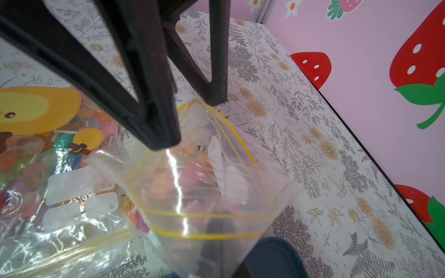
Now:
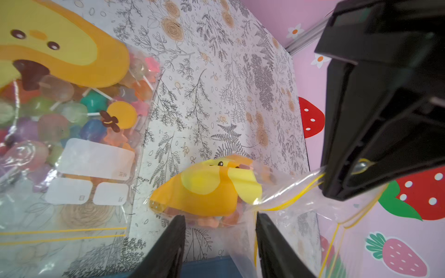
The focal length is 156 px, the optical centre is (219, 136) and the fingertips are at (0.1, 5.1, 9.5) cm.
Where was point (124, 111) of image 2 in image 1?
[89, 135]
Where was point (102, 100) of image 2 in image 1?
[67, 136]
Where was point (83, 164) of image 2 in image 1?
[65, 191]
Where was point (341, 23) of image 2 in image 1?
out of view
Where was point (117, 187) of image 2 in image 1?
[105, 197]
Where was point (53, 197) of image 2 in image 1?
[51, 227]
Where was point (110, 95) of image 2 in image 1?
[74, 129]
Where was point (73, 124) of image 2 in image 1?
[51, 166]
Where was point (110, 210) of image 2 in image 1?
[105, 220]
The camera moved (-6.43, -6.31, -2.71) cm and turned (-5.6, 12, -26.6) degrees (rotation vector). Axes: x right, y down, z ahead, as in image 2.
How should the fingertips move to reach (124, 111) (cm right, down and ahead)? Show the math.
In image 1: (89, 135)
Lens distortion: small
Corrected for the turn = (89, 135) rotated by (5.6, -12, 26.6) degrees = (40, 35)
Parallax in x = 40 - 124 = -84 px
Pixels from centre = 40 - 219 = -179 px
Depth = (focal length · move right - pixels from centre · move ahead) / parallax = (156 · (-6.43) - (-179) · (-2.71)) / (-84) = (-1003.08 - 485.09) / (-84) = -1488.17 / (-84) = 17.7 cm
Right of the camera ≈ -10.9 cm
Down from the camera ≈ -2.6 cm
From the fingertips = (right, down, depth) - fingertips = (-10.9, -2.6, 17.7) - (0.1, 5.1, 9.5) = (-11.0, -7.7, 8.2) cm
If I closed now, would that point be between the fingertips? no
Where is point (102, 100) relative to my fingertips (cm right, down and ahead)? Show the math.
In image 1: (67, 136)
Lens distortion: small
Corrected for the turn = (67, 136) rotated by (5.6, -12, 26.6) degrees = (7, 20)
Parallax in x = 7 - 102 = -95 px
Pixels from centre = 7 - 219 = -212 px
Depth = (focal length · move right - pixels from centre · move ahead) / parallax = (156 · (-6.43) - (-212) · (-2.71)) / (-95) = (-1003.08 - 574.52) / (-95) = -1577.6 / (-95) = 16.6 cm
Right of the camera ≈ -12.6 cm
Down from the camera ≈ -3.6 cm
From the fingertips = (right, down, depth) - fingertips = (-12.6, -3.6, 16.6) - (0.1, 5.1, 9.5) = (-12.7, -8.7, 7.1) cm
If I closed now, would that point be between the fingertips? no
